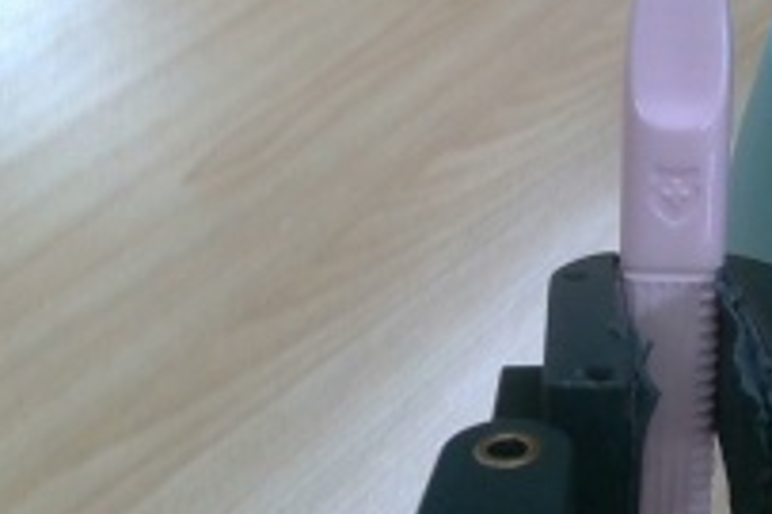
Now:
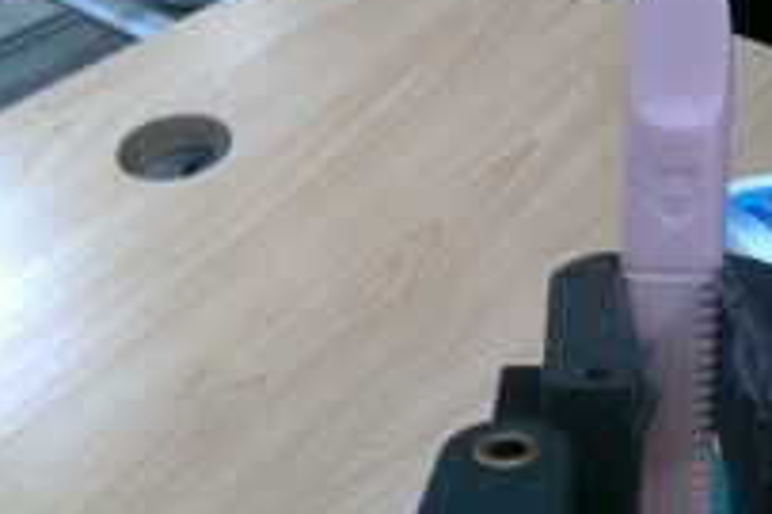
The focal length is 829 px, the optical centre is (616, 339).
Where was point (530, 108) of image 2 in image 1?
out of view
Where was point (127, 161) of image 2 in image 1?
out of view
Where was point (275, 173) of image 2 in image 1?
out of view
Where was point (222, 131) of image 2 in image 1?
out of view
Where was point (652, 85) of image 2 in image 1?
moved
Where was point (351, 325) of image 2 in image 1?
out of view
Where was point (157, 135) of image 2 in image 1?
out of view
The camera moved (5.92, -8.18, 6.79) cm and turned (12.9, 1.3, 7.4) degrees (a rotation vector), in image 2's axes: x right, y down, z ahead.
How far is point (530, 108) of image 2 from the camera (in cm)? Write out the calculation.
Match in image 1: out of view, so can't triangulate
Depth ≈ 41.3 cm
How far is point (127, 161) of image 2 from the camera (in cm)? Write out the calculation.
Match in image 1: out of view, so can't triangulate
Depth ≈ 37.5 cm
